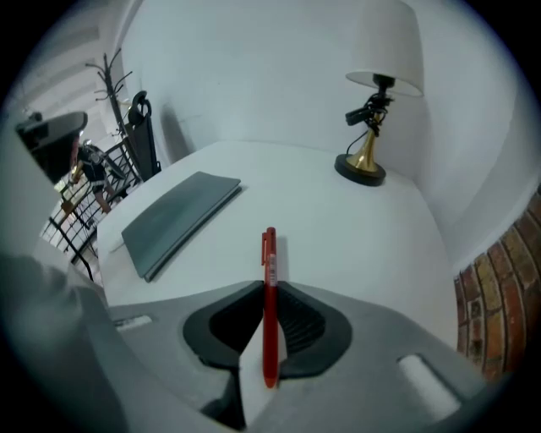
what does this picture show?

it's a wide-angle view from a gripper holding a pen over a white table that has a lamp and a flat grey item on it.

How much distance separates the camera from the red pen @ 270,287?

105 mm

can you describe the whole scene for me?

a gripper is holding a red pen upright over a white table, with a closed grey laptop or folder-like item lying to the left. a lamp with a white shade and a gold and black base stands at the back right. there's a coat rack in the background on the left and some brick on the right.

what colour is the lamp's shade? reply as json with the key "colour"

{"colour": "white"}

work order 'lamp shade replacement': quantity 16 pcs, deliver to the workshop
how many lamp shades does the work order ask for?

it asks for 16 pcs.

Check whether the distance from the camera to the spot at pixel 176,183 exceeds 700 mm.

no

